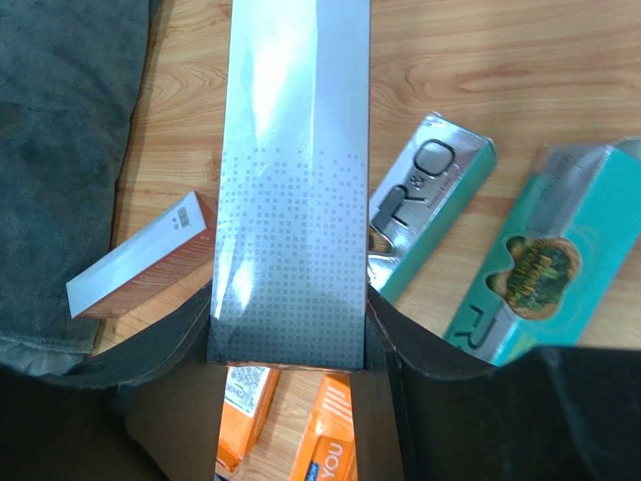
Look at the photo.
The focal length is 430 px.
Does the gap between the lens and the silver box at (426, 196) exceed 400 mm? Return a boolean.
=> false
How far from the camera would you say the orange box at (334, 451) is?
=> approx. 313 mm
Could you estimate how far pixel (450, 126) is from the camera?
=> approx. 294 mm
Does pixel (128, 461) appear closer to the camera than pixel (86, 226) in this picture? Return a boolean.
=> true
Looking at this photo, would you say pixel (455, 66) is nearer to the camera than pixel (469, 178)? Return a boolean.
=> false
